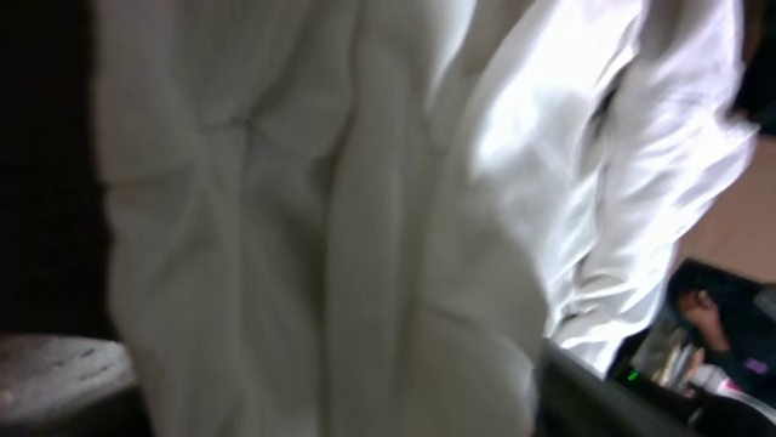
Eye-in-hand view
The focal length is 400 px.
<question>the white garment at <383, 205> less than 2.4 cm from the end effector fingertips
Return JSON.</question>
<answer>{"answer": false}</answer>
